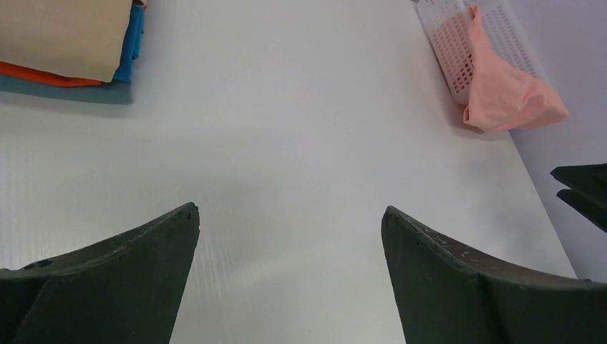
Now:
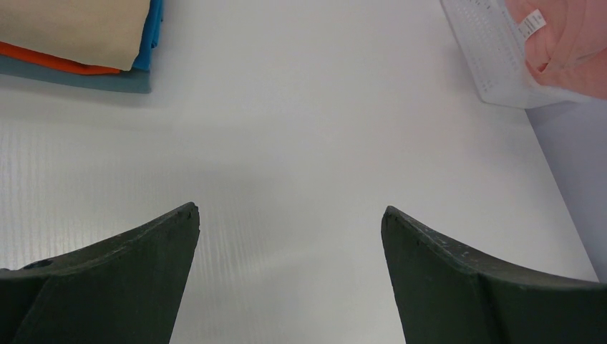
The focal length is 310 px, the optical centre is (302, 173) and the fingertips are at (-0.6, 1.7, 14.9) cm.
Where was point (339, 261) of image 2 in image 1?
[333, 264]
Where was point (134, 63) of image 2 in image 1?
[115, 75]
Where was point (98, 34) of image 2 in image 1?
[78, 46]
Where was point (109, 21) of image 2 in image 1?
[89, 34]
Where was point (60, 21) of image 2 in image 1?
[39, 35]
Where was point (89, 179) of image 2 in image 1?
[71, 190]
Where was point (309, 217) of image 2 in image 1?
[301, 222]
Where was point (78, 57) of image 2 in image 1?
[58, 70]
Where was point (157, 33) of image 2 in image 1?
[138, 45]
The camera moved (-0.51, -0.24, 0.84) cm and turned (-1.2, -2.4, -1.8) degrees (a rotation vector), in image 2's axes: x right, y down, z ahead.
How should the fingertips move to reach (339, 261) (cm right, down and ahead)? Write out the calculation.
Same point in image 1: (333, 264)
Lens distortion: small
Without the rotation = (333, 264) rotated by (1.2, 2.4, 1.8) degrees = (343, 259)
Disparity in x = 343 - 339 = 4 px, too small to triangulate
Depth by eye ~ 33.8 cm
Right of the camera = (x - centre x) * depth / focal length = (339 - 302) * 33.8 / 310 = 4.0 cm
Down from the camera = (y - centre y) * depth / focal length = (261 - 173) * 33.8 / 310 = 9.6 cm
Offset = (right, down, depth) - fingertips = (4.0, 9.6, 33.8) - (-0.6, 1.7, 14.9) = (4.6, 7.9, 18.9) cm
Between the fingers? no
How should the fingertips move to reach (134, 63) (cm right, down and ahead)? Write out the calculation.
Same point in image 1: (115, 75)
Lens distortion: small
Without the rotation = (115, 75) rotated by (1.2, 2.4, 1.8) degrees = (134, 65)
Disparity in y = 65 - 63 = 2 px, too small to triangulate
Depth by eye ~ 26.3 cm
Right of the camera ~ -14.4 cm
Down from the camera ~ -9.5 cm
Offset = (right, down, depth) - fingertips = (-14.4, -9.5, 26.3) - (-0.6, 1.7, 14.9) = (-13.8, -11.2, 11.4) cm
Between the fingers? no
